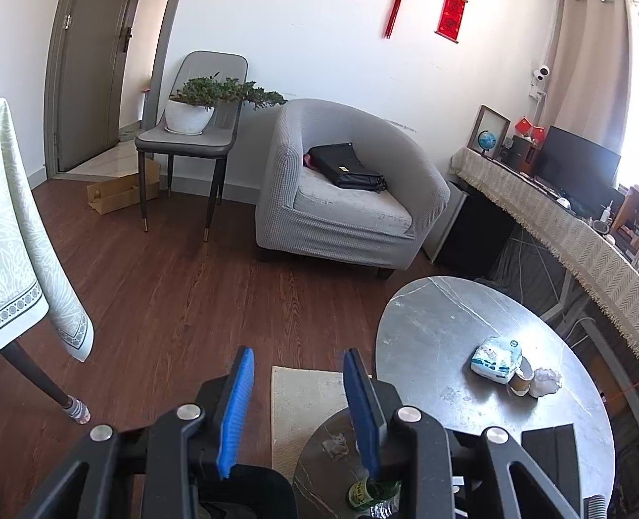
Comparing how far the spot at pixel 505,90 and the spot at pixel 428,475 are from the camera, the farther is the spot at pixel 505,90.
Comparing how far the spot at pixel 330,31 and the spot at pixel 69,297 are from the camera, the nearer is the spot at pixel 69,297.
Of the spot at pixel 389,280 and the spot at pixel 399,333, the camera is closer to the spot at pixel 399,333.
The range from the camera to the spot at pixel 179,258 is 1.146 meters.
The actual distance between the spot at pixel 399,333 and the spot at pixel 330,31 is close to 1.528 meters.
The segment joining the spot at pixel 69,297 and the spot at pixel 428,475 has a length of 0.491 meters.
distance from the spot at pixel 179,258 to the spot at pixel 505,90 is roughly 2.044 meters
